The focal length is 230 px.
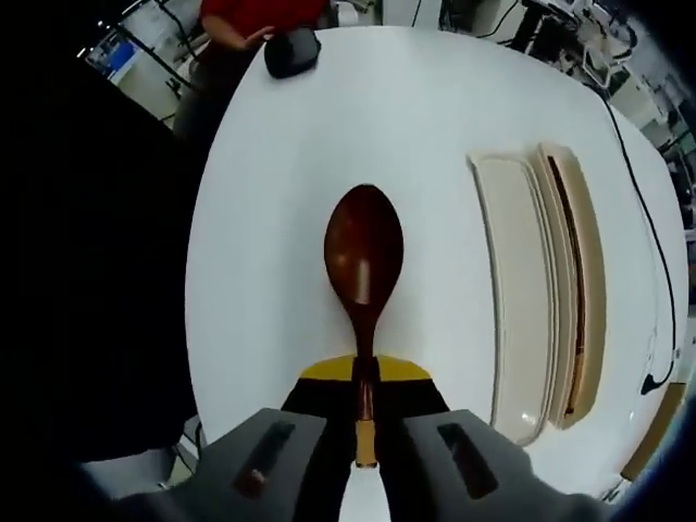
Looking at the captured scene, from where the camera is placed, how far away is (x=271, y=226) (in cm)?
15.1

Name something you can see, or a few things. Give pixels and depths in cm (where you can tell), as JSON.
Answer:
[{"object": "open cutlery case", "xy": [573, 283]}, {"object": "white table", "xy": [435, 120], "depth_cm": 15.8}, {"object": "mouse", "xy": [291, 50]}, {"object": "dark brown wooden spoon", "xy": [363, 266], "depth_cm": 11.8}]

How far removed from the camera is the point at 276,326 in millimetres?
139

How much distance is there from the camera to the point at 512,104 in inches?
6.25

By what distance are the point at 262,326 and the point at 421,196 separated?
0.138 metres

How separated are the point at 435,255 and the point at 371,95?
148mm

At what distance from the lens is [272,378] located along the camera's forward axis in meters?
0.133

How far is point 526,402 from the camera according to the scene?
112 mm

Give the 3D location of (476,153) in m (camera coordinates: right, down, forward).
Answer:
(0.092, -0.079, 0.150)

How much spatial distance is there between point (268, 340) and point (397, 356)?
8.5 centimetres

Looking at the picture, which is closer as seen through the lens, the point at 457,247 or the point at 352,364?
the point at 352,364

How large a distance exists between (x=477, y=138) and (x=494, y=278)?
0.372 feet

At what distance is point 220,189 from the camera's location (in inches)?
6.34

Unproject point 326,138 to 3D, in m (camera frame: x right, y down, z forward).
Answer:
(-0.025, -0.090, 0.161)

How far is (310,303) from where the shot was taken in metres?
0.140

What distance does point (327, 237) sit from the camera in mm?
119

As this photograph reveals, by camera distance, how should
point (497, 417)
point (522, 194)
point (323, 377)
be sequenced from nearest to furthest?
point (323, 377) < point (497, 417) < point (522, 194)

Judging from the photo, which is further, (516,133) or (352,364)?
(516,133)
